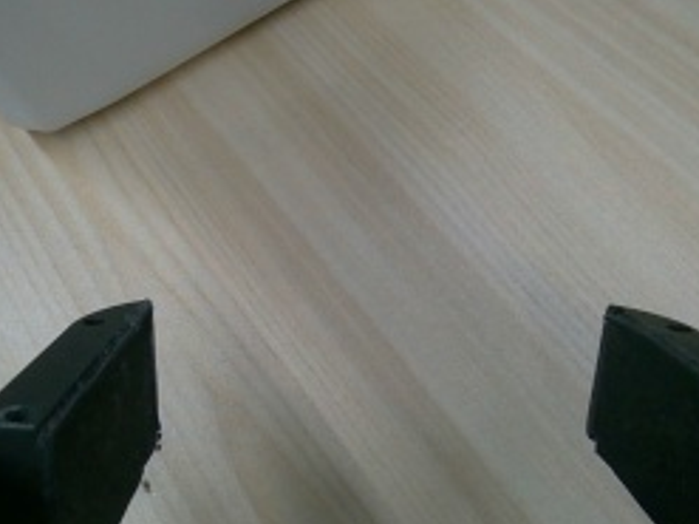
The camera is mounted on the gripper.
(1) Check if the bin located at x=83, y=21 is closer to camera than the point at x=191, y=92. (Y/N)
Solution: Y
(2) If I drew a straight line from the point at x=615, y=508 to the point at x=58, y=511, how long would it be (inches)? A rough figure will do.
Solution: My estimate is 4 inches.
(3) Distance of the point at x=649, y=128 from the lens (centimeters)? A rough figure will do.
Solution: 16 centimeters from the camera.
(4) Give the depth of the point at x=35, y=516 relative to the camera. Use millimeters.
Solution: It's roughly 61 millimeters from the lens.
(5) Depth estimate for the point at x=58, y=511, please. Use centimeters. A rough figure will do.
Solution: That's 6 centimeters.
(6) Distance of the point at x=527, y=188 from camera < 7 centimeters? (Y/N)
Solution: N
